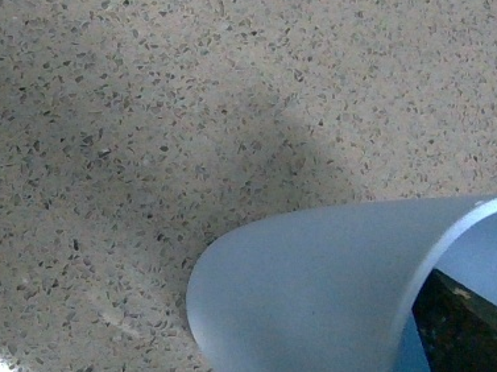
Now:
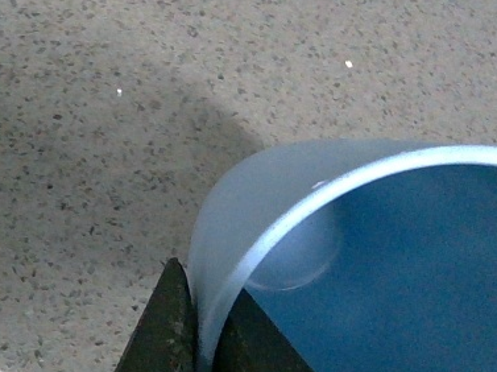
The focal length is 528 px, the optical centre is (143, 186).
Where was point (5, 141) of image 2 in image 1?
[113, 168]
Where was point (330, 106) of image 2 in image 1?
[422, 162]
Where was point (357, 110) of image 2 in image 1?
[449, 168]
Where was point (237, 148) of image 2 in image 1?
[329, 196]
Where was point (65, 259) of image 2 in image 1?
[155, 288]
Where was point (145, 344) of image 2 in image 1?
on the gripper
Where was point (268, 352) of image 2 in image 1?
on the gripper
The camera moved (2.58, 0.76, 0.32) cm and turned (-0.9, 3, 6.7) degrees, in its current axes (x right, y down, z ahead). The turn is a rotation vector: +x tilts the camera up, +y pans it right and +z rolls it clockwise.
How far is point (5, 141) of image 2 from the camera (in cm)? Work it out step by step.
In image 1: (113, 168)
Lens distortion: small
With the camera's turn undone = (113, 168) rotated by (0.9, -3, -6.7) degrees = (83, 165)
Shift in x = 83 − 5 = 78 px
Pixels from centre = 83 − 143 = -60 px
Depth = (focal length × move right − pixels from centre × move ahead) ÷ shift = (528 × 2.58 − (-60) × 0.32) ÷ 78 = (1362.24 − (-19.2)) ÷ 78 = 1381.44 ÷ 78 = 17.7 cm
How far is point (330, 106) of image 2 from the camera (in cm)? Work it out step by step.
In image 1: (422, 162)
Lens distortion: small
With the camera's turn undone = (422, 162) rotated by (0.9, -3, -6.7) degrees = (383, 124)
Shift in x = 383 − 330 = 53 px
Pixels from centre = 383 − 143 = 240 px
Depth = (focal length × move right − pixels from centre × move ahead) ÷ shift = (528 × 2.58 − 240 × 0.32) ÷ 53 = (1362.24 − 76.8) ÷ 53 = 1285.44 ÷ 53 = 24.3 cm
